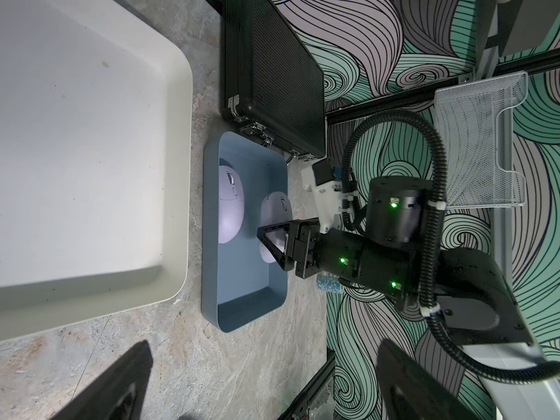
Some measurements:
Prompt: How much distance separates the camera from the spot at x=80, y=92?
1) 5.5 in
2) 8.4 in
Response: 2

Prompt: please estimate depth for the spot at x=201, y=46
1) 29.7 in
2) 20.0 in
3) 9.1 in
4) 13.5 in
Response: 4

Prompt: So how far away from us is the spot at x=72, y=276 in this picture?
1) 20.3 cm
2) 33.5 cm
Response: 1

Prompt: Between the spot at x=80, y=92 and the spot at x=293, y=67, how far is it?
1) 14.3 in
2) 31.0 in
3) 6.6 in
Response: 1

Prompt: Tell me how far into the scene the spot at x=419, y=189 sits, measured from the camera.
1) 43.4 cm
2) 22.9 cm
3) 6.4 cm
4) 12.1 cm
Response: 2

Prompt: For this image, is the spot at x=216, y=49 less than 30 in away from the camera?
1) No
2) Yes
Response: 2

